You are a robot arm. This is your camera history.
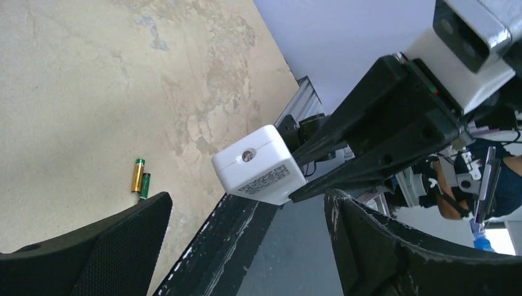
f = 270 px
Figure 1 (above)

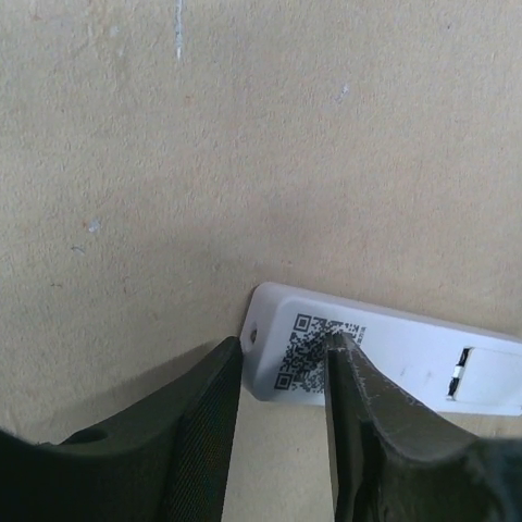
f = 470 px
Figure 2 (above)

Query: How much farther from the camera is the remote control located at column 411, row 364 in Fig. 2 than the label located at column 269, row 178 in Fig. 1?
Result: 4.0 cm.
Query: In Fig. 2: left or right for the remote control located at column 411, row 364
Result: Right.
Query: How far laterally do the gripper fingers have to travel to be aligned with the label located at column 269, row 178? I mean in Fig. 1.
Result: Right 1.0 cm.
